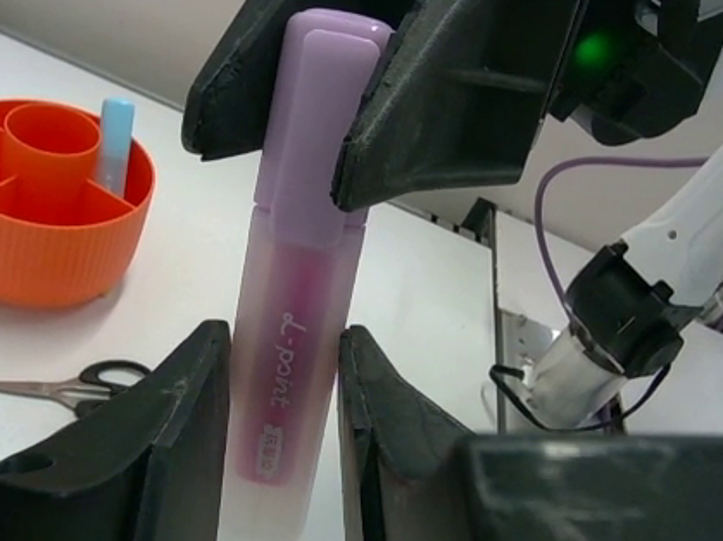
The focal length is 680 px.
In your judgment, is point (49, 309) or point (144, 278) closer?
point (49, 309)

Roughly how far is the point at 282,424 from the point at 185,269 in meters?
0.435

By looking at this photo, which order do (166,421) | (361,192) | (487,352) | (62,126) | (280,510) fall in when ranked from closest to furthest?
(166,421), (361,192), (280,510), (62,126), (487,352)

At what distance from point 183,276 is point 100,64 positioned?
407 millimetres

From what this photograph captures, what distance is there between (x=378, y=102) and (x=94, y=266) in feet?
1.254

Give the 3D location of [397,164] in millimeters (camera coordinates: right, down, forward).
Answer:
(6, -19, 124)

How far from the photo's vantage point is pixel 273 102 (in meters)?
0.127

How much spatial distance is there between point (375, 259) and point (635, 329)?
26.8cm

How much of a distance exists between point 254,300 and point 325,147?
36 mm

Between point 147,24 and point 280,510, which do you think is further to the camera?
point 147,24

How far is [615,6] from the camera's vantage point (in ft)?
0.844

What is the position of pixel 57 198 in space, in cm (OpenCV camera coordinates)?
(-20.4, -4.8, 43.7)

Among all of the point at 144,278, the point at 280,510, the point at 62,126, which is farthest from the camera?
the point at 144,278

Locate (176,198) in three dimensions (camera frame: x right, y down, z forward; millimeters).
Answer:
(-175, -68, 628)

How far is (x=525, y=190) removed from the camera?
0.847 metres

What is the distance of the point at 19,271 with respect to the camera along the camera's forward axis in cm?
41.9

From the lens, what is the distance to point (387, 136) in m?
0.114

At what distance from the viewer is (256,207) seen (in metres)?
0.134

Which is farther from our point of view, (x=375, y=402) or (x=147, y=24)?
(x=147, y=24)

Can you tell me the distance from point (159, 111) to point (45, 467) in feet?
2.346

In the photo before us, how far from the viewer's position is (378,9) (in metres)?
0.175

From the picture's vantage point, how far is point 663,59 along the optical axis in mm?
262

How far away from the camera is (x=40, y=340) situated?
0.450 metres
